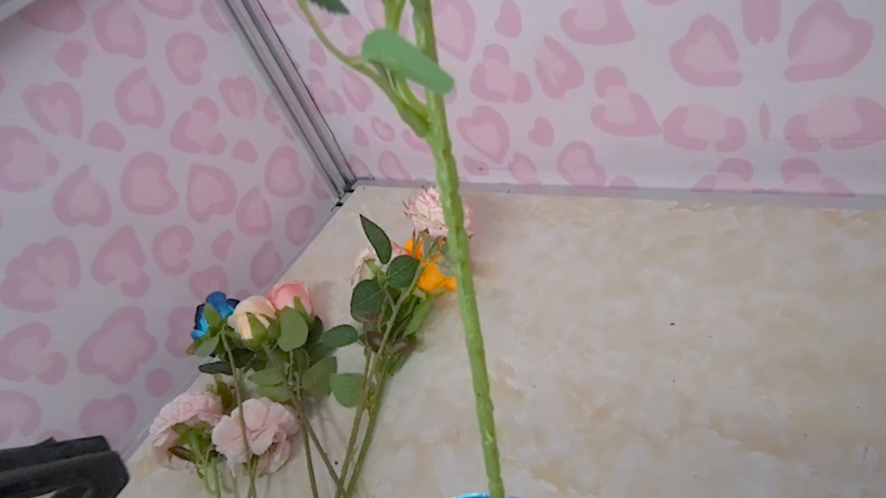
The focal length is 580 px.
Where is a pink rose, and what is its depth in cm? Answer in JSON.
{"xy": [264, 419], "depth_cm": 54.5}
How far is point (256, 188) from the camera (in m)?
0.828
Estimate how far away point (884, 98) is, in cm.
45.6
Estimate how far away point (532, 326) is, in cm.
54.0
